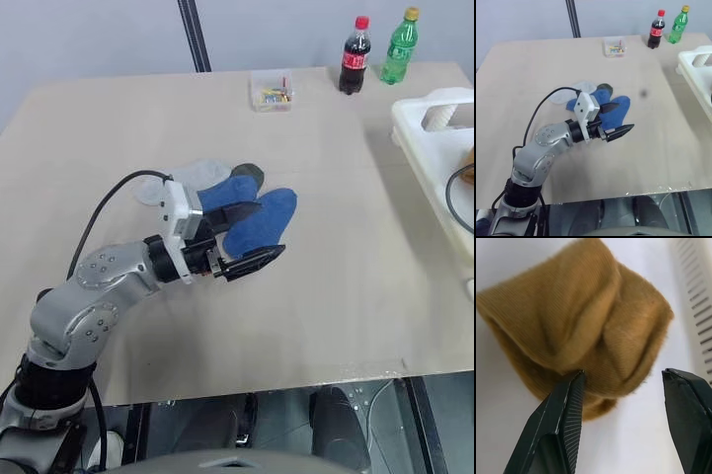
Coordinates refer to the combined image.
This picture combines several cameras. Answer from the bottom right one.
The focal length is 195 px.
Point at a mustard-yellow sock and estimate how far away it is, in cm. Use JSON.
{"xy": [578, 322], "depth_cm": 9.4}
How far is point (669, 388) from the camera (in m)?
0.092
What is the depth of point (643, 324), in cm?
10.0
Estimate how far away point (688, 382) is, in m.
0.075
